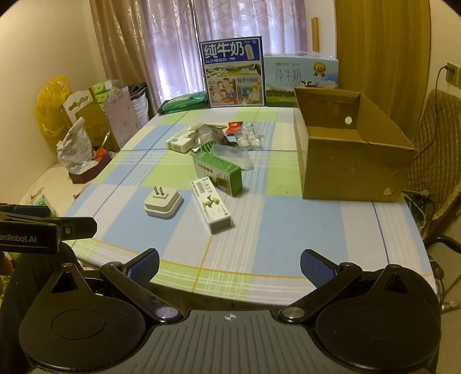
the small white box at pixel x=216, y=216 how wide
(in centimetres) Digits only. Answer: 4.0
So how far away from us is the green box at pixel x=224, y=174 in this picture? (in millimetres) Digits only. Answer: 397
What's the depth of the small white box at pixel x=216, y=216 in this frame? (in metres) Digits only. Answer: 0.351
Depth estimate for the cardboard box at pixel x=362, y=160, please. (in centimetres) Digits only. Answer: 30.9
